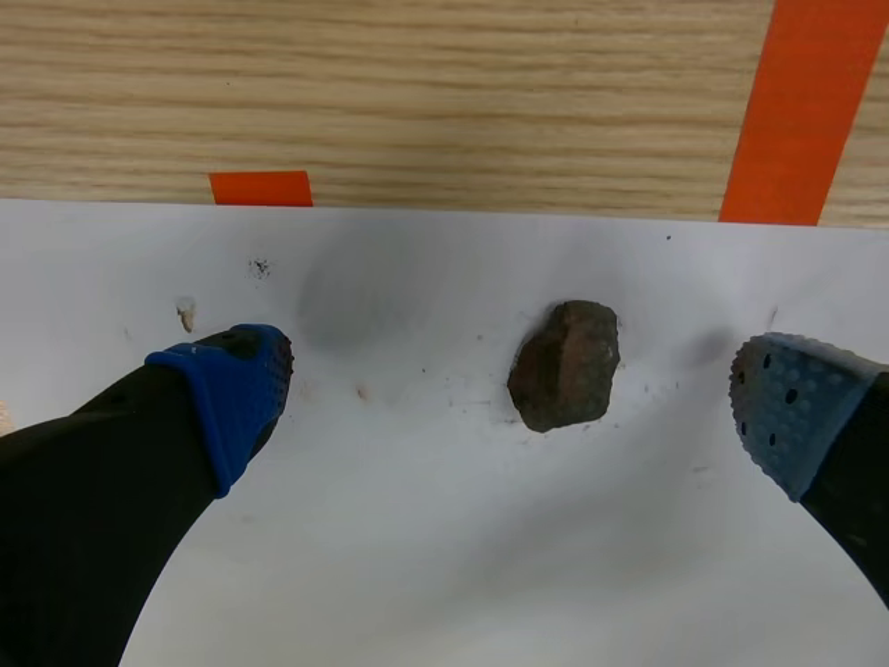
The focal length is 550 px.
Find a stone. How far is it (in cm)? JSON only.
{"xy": [563, 364], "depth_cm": 10.6}
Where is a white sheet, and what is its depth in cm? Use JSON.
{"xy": [417, 557], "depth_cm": 15.5}
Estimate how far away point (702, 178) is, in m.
0.106
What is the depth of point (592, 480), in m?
0.141
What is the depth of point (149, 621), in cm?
17.1
